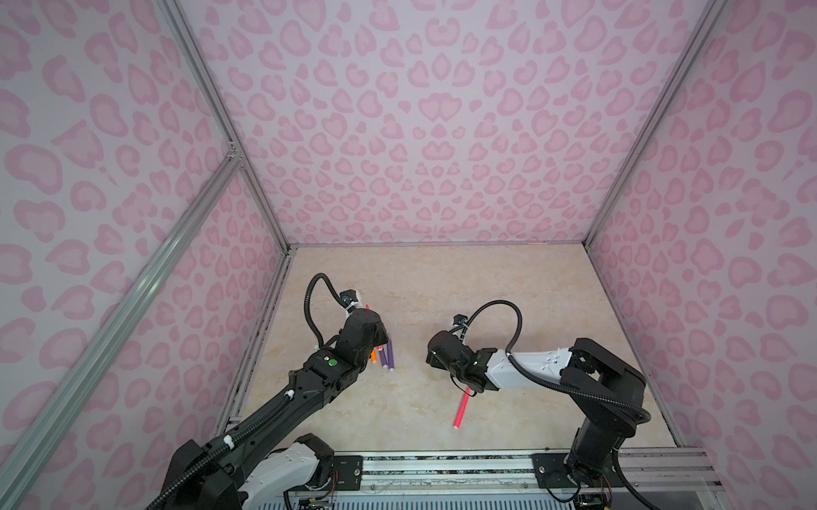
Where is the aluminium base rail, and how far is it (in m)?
(494, 473), 0.757 m
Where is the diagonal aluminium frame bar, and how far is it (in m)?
(188, 224), 0.729 m
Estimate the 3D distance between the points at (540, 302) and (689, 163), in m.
0.538
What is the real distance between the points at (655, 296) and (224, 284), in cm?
125.9
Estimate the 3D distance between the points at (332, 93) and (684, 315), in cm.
110.8
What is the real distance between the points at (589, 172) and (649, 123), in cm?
19.6
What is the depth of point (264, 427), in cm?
45.9
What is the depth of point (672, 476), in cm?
74.2
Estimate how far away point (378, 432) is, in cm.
81.2
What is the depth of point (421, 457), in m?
0.779
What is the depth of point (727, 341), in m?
0.727
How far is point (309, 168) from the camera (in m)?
1.020
